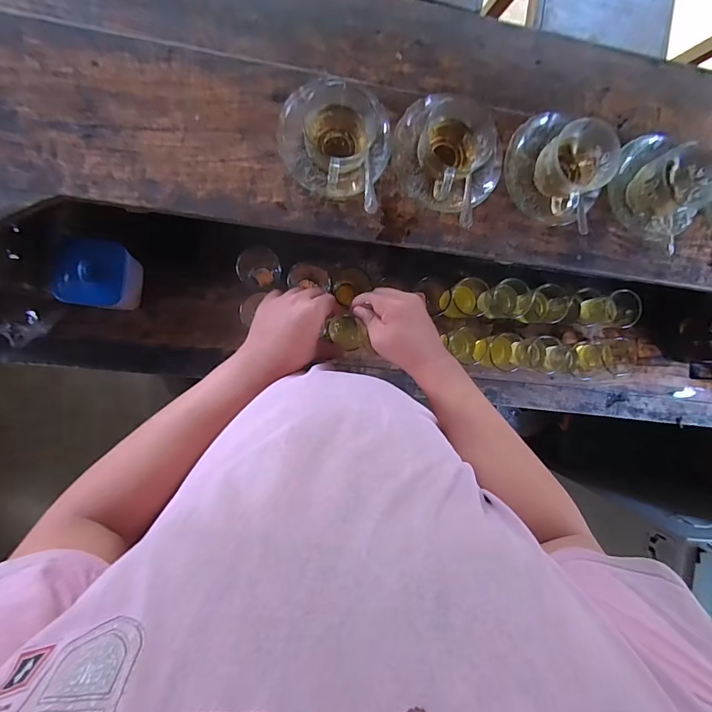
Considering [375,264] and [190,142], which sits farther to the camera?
[375,264]

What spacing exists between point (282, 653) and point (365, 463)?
0.148m

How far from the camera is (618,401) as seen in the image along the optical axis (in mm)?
723

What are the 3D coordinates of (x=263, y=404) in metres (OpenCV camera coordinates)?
(-0.096, 0.051, 0.424)

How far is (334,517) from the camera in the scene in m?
0.274

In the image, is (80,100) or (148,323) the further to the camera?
(148,323)

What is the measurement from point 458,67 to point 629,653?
78.5 centimetres

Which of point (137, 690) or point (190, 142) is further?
point (190, 142)

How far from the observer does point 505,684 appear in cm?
19.3

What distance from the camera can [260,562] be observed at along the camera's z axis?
0.760 ft

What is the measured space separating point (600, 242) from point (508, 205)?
0.140 m

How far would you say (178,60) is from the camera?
0.488 m

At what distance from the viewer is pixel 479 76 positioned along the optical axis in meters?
0.685

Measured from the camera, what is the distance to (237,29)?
0.635 m

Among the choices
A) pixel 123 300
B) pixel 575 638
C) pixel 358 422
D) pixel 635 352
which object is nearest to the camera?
pixel 575 638

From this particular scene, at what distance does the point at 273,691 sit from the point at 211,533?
94 millimetres

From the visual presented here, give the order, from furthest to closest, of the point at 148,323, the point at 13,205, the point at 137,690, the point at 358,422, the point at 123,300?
the point at 148,323 → the point at 123,300 → the point at 13,205 → the point at 358,422 → the point at 137,690

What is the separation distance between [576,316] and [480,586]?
0.573 meters

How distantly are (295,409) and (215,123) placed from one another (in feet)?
1.223

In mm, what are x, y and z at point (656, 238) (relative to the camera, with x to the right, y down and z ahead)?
(407, -159, 552)

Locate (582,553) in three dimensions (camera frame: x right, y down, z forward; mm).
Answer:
(211, 184, 379)

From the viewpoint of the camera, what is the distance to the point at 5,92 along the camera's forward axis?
18.45 inches

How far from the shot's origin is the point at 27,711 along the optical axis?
0.560ft
